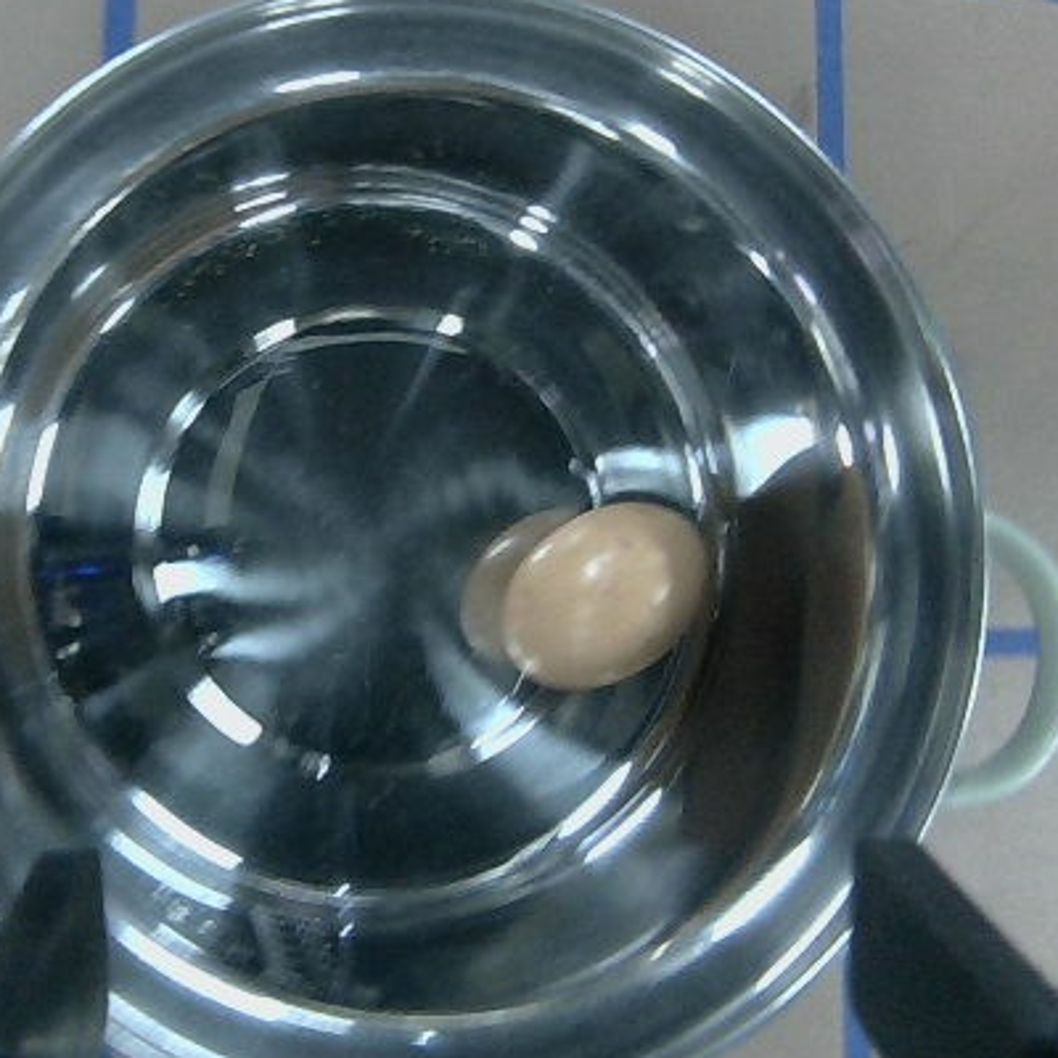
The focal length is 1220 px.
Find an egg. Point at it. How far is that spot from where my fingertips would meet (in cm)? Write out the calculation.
Where the fingertips would meet: at (466, 874), depth ≈ 16.0 cm
Egg: at (604, 596), depth ≈ 31.5 cm
Ahead = object depth - fingertip depth = 31.5 - 16.0 = 15.5 cm
Right of the fingertips ≈ 4.7 cm
Down from the fingertips ≈ -1.5 cm
Straight-line distance = sqrt(ahead^2 + right^2 + down^2) = sqrt(15.5^2 + 4.7^2 + (-1.5)^2) = 16.3 cm
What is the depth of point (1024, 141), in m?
0.436
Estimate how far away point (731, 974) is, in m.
0.259
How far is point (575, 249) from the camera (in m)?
0.329
